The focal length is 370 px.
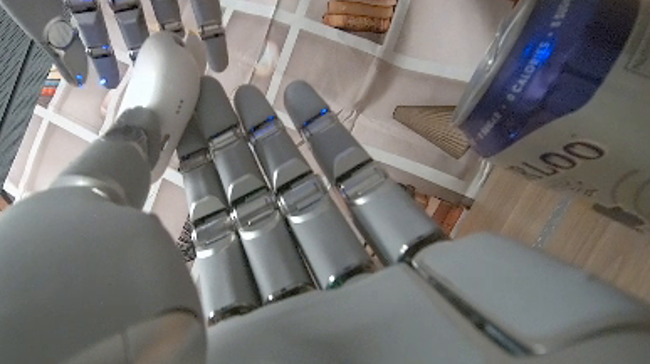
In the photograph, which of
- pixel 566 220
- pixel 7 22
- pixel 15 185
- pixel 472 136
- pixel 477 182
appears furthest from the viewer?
pixel 7 22

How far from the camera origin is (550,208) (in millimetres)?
384

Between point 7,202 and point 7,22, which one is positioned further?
point 7,22

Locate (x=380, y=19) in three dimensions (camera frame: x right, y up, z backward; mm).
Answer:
(82, 246, -669)

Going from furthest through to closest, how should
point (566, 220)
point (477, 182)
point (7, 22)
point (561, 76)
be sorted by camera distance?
point (7, 22), point (477, 182), point (566, 220), point (561, 76)

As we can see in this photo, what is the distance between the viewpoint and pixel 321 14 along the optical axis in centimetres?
65.8

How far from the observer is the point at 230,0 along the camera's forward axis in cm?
68.4

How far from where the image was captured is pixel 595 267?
0.28 meters

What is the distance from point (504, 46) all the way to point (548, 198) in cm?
28.0

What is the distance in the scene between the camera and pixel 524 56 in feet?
0.50

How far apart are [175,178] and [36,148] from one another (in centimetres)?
35.2

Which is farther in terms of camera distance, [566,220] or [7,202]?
[7,202]

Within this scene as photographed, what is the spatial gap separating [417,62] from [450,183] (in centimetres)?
18.8

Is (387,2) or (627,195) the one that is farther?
(387,2)

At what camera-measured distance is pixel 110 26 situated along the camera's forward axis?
2.358ft

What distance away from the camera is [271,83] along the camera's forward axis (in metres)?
0.67

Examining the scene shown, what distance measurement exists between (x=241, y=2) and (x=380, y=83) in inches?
11.18

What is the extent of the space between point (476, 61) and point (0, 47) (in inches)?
59.92

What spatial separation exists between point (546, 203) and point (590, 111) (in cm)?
27.4

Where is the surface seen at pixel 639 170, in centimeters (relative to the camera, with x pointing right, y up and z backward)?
(9.8, 0.3, -15.1)

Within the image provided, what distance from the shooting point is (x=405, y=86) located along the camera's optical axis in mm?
665

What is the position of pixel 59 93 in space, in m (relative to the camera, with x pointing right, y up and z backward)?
(-0.572, 0.181, -0.708)

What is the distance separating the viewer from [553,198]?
38.8 centimetres
